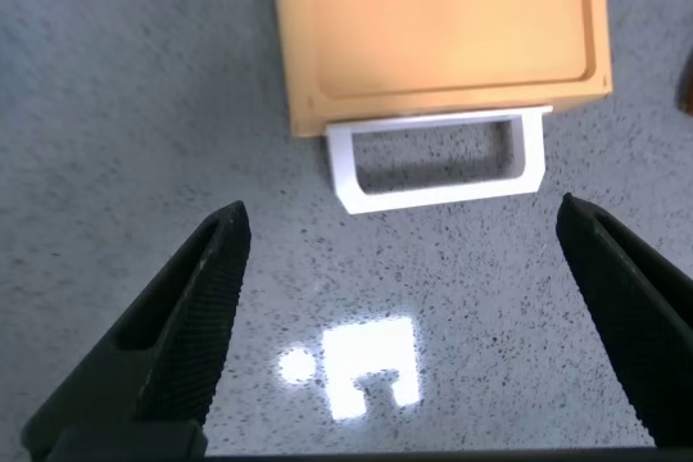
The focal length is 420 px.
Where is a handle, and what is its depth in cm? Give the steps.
Position in the image: (362, 203)
Endpoints: (333, 169), (543, 150)
Size in pixels = √((543 − 333)² + (169 − 150)²) = 211 px
Real size ≈ 14.5 cm
Distance = focal length × real size ÷ size in pixels = 420 × 14.5 ÷ 211 = 28.9 cm
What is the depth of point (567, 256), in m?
0.116
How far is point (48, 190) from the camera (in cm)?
26.9
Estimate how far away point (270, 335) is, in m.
0.301
